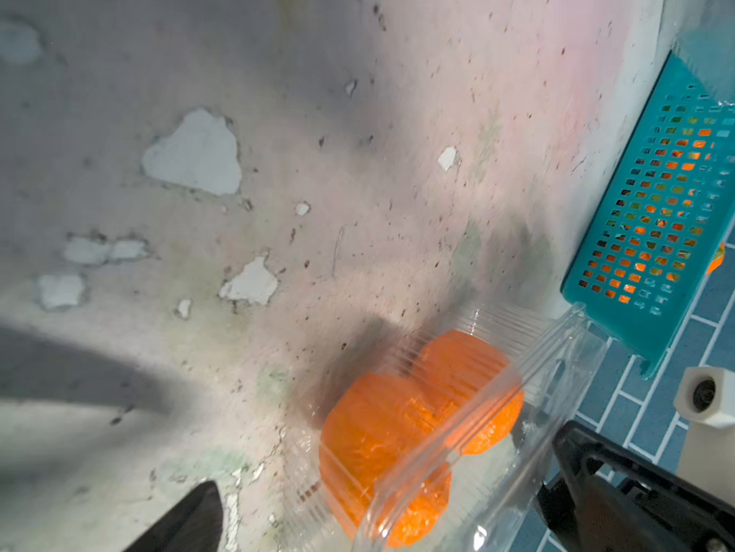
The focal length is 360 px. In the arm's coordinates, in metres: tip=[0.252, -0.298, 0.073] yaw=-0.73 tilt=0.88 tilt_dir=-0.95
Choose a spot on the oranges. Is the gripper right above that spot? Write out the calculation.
Oranges: at (400, 436)
Spot straight below the gripper: (278, 366)
Gap right in the picture: about 0.024 m
Gap up in the picture: about -0.036 m
Picture right, in the arm's axes = (cos(yaw), sin(yaw)) = (cos(-0.73), sin(-0.73)) = (0.745, -0.667)
Picture up, in the arm's axes = (-sin(yaw), cos(yaw)) = (0.667, 0.745)
Move = gap right * picture right + gap up * picture up = 0.024 * (0.745, -0.667) + (-0.036) * (0.667, 0.745) = (-0.006, -0.043) m
Goal = tip + move = (0.252, -0.298) + (-0.006, -0.043) = (0.246, -0.341) m
Distance to move = sqrt((-0.006)^2 + (-0.043)^2) = 0.043 m
Lined up (within 0.02 m)? 0.043 >= 0.02, so no
